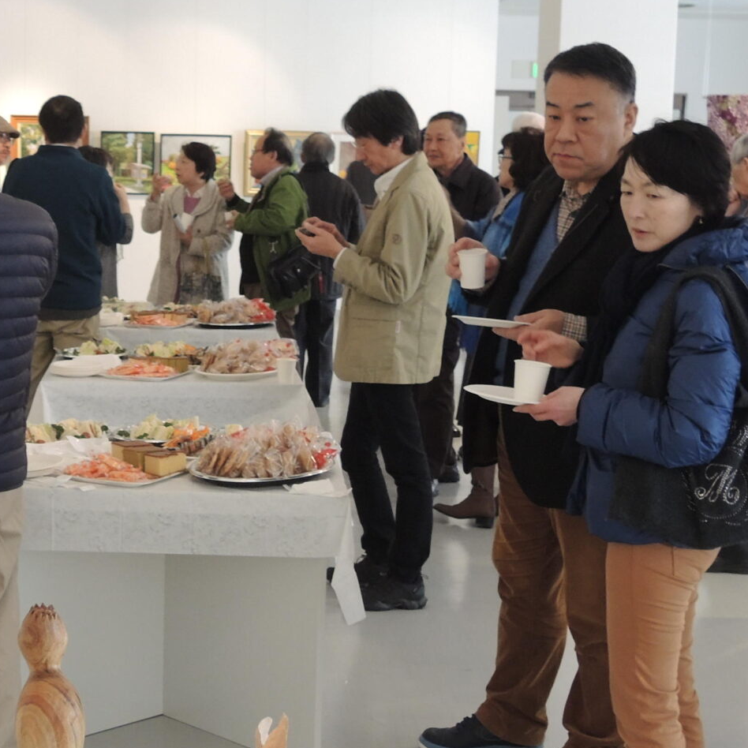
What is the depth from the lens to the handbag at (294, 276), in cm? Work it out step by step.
Edges: (312, 253), (276, 310)
True span parallel to the image plane ≈ 34.0 cm
Span in pixels = √((312 − 276)² + (310 − 253)²) = 67 px
Focal length ≈ 1630 px
Depth = focal length × true span / span in pixels = 1630 × 34.0 / 67 = 827.2 cm
